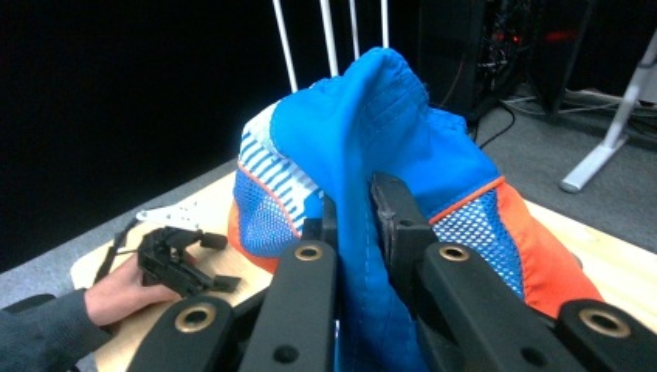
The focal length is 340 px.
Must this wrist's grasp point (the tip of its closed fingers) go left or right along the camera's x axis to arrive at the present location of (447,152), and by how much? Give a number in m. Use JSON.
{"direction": "right", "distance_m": 0.036}

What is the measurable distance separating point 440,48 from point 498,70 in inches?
15.93

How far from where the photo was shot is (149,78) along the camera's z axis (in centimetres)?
123.6

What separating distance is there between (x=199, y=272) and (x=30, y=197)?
46.92 inches

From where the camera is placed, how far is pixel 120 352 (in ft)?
1.42

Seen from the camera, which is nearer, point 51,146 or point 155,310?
point 155,310

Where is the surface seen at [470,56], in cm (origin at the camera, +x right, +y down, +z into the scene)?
(68.1, -61.8, 160.5)

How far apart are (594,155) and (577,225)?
127.2cm

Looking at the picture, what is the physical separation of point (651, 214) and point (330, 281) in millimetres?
1676

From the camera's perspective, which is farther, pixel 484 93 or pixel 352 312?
pixel 484 93

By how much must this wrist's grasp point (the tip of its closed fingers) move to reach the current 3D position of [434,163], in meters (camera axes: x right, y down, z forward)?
(0.030, -0.015, 0.011)

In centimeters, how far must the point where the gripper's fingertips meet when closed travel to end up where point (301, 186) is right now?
2.1

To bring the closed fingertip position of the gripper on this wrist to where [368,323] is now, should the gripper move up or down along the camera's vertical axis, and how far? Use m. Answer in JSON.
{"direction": "down", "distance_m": 0.025}

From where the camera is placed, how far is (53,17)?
991mm

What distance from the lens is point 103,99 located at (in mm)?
1181

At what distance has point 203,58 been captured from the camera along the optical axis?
1319 mm

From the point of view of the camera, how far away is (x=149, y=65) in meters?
1.21

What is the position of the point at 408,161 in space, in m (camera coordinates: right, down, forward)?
(0.028, -0.008, 0.119)

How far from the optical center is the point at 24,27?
3.169ft

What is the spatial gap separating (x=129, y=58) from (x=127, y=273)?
1.01 m

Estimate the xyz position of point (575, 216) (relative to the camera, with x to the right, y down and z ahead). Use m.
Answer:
(0.946, 0.117, 1.277)

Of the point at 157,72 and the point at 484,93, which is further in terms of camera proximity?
the point at 484,93

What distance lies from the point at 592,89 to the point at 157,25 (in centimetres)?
218.2

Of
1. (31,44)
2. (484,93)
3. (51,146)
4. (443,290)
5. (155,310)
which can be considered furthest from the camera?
(484,93)

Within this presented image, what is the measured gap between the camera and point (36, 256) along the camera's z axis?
1334 mm

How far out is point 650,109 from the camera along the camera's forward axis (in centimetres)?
170.1

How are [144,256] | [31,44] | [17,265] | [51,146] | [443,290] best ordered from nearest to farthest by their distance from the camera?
[443,290], [144,256], [31,44], [51,146], [17,265]
